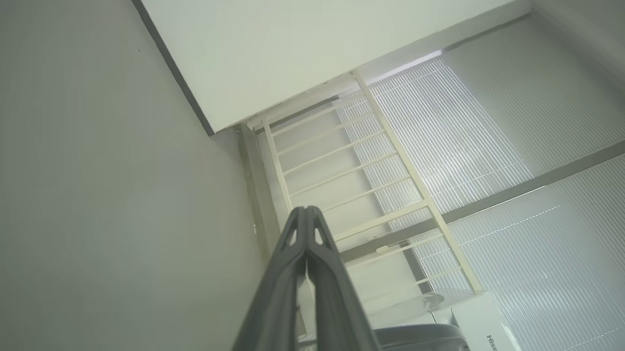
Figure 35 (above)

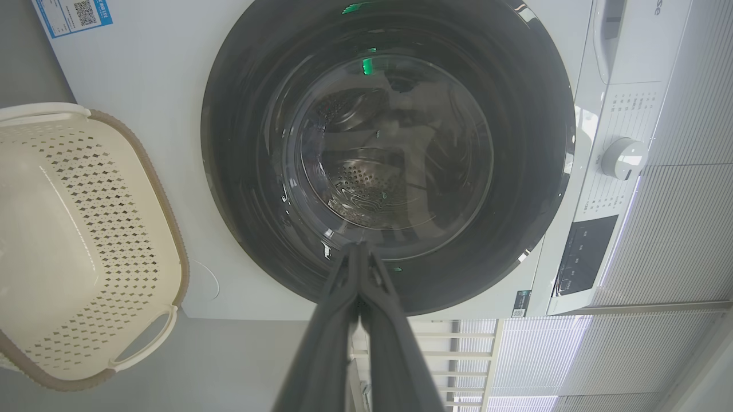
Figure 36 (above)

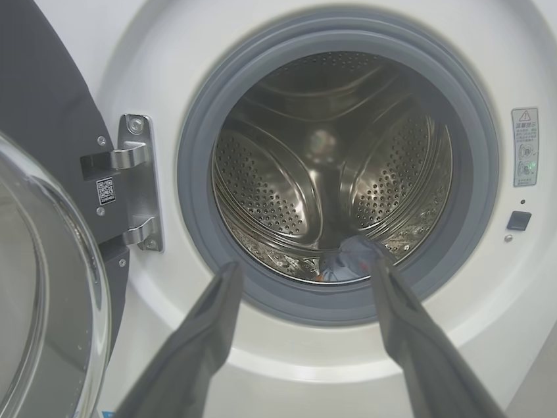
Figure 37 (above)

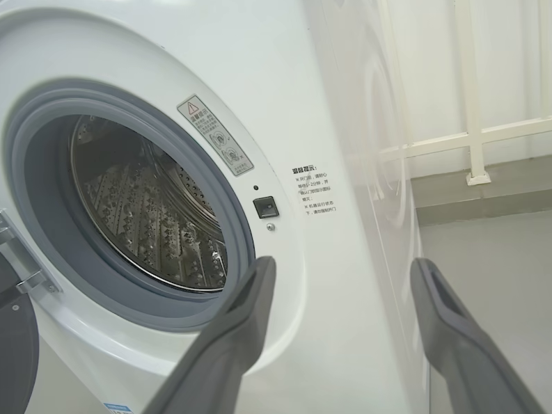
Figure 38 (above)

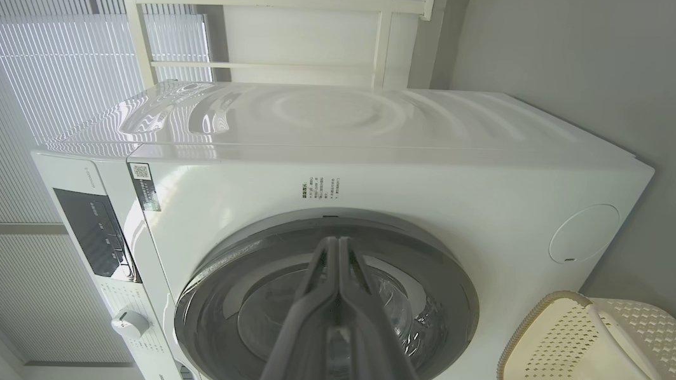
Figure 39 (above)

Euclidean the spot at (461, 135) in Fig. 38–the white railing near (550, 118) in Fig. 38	25.1 centimeters
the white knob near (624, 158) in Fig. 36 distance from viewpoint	34.3 centimeters
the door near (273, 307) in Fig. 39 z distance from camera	49.8 centimeters
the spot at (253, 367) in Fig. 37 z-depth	40.3 centimeters
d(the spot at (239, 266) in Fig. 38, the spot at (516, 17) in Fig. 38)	97.3 centimeters
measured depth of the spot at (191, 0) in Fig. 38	26.7 centimeters
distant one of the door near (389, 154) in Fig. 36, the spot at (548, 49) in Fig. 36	the door near (389, 154) in Fig. 36
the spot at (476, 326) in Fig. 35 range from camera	43.1 centimeters
